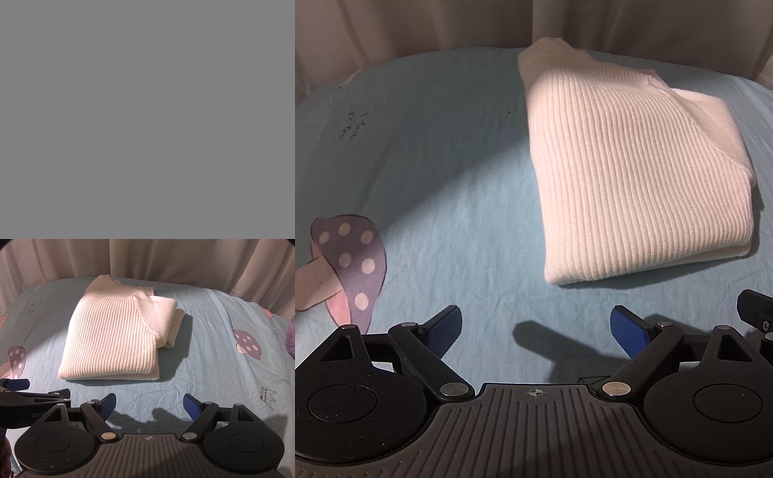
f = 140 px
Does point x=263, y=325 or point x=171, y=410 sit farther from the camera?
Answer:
Point x=263, y=325
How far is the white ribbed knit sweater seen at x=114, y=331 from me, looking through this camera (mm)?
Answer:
Roughly 220mm
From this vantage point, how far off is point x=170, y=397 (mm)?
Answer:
Roughly 210mm
